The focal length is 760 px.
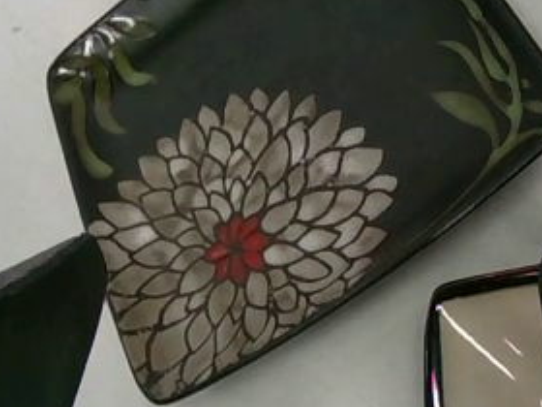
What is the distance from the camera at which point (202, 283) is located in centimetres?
31.3

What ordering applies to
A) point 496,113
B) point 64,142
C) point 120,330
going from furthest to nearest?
point 64,142 → point 120,330 → point 496,113

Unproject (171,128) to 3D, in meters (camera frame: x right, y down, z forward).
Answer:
(-0.045, -0.034, 0.352)

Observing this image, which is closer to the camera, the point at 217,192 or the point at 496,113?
the point at 496,113

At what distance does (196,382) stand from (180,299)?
0.04 metres

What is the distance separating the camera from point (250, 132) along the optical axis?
1.076 feet

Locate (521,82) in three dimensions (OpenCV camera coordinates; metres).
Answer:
(0.086, -0.042, 0.252)

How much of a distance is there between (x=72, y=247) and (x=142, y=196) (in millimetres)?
202

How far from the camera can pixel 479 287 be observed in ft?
0.81

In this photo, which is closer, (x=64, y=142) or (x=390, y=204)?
(x=390, y=204)

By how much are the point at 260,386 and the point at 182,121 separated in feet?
0.41

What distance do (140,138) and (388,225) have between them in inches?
5.37

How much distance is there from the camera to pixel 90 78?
37.4 cm

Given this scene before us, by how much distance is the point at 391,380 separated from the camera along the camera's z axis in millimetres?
272

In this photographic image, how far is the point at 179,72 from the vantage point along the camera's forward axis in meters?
0.36

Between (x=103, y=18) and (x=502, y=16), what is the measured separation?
198mm

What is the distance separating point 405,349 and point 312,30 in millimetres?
143

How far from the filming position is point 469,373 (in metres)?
0.24

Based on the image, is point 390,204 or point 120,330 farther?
point 120,330

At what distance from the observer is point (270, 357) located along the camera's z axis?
301mm

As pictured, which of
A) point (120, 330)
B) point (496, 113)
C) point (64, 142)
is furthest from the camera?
point (64, 142)

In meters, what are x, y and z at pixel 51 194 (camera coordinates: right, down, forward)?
(-0.110, -0.005, 0.396)

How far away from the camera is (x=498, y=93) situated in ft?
0.86
